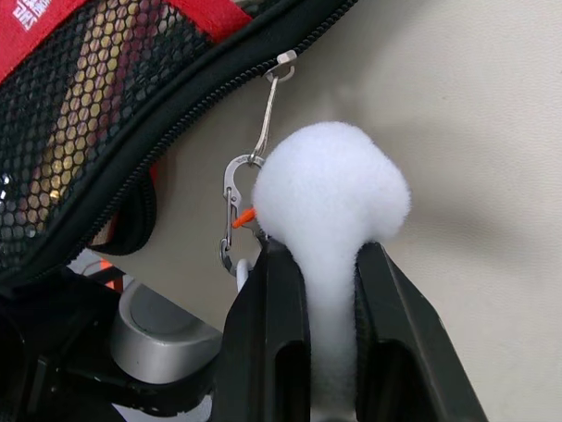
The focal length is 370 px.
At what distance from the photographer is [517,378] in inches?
5.31

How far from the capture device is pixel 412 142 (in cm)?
13.3

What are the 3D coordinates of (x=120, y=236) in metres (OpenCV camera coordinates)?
(-0.069, 0.011, 0.157)

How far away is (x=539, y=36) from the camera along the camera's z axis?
119 mm

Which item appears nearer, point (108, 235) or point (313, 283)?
point (313, 283)

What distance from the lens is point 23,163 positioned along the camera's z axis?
0.13 m

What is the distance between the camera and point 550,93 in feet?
0.40

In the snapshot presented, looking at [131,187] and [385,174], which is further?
[131,187]

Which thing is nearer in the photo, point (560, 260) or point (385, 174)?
point (385, 174)

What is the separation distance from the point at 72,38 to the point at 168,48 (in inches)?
1.65

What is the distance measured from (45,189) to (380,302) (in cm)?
12.4

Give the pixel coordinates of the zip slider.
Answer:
[284,63]

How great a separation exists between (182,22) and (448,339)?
4.43 inches

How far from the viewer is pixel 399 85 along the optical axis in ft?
0.43

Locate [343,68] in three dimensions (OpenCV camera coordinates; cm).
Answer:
(2.3, -5.3, 13.4)

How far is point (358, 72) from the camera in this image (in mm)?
134

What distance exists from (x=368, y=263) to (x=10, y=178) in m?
0.14

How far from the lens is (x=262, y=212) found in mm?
79
